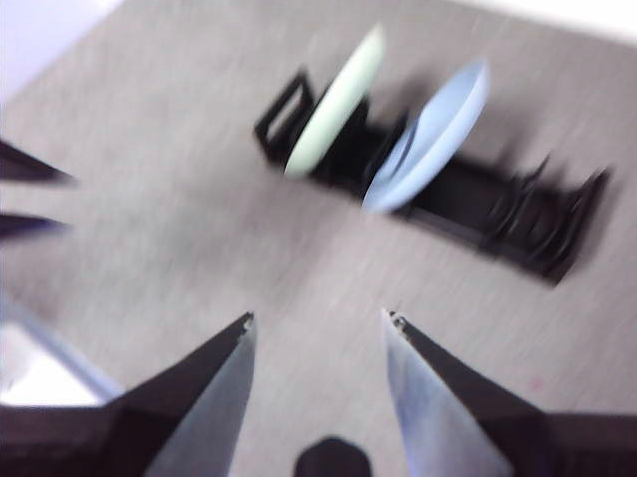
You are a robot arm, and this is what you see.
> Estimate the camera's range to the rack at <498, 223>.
Approx. 527 mm
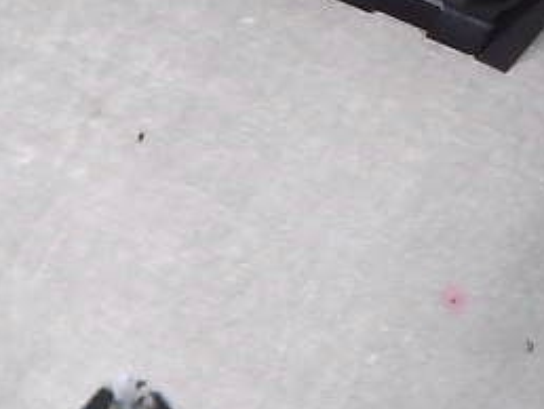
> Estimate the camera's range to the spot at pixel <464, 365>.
Approx. 435 mm
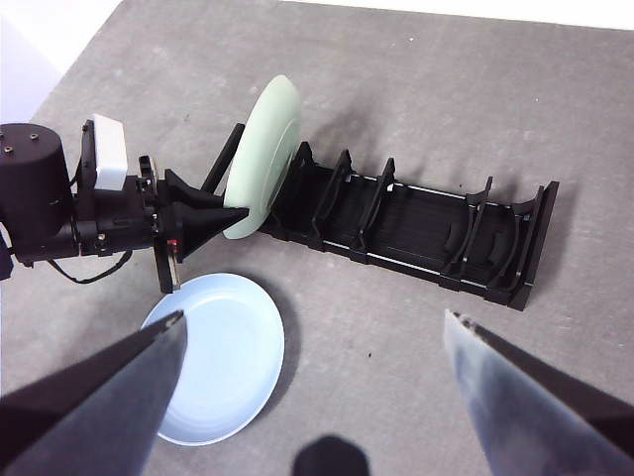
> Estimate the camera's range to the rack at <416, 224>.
Approx. 552 mm
